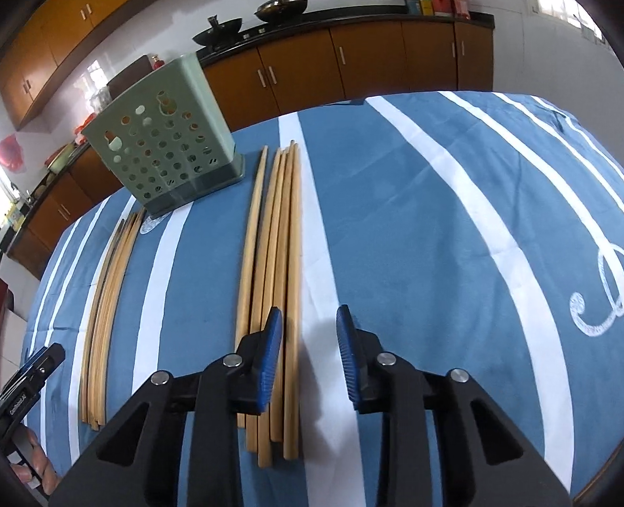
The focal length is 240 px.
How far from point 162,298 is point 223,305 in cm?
6.2

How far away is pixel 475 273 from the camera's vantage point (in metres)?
0.119

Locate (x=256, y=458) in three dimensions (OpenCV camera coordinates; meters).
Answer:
(-0.028, 0.103, 0.089)

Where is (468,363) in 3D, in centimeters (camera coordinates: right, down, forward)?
(7.7, 5.4, 9.3)

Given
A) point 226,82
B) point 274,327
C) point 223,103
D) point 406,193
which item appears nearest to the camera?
point 274,327

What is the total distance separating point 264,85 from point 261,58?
0.155 m

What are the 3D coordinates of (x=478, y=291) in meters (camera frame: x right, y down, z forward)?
(0.092, 0.021, 0.112)

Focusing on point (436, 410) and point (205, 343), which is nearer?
point (436, 410)

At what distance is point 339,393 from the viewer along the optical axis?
103mm

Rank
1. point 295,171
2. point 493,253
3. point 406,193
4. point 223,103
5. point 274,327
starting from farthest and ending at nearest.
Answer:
1. point 223,103
2. point 295,171
3. point 406,193
4. point 493,253
5. point 274,327

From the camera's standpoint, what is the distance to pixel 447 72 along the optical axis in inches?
39.61

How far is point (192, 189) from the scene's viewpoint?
225mm

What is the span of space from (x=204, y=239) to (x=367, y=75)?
4.361 feet

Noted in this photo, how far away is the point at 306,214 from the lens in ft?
0.584

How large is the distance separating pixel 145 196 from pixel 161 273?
0.337ft

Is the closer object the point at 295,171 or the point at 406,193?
the point at 406,193

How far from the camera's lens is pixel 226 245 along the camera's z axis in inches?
7.05

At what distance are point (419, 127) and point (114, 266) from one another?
1.200 feet

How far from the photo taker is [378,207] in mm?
166

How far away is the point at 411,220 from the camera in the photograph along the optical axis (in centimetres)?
15.3

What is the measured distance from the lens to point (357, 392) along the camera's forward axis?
0.066 meters

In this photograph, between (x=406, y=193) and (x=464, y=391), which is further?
(x=406, y=193)
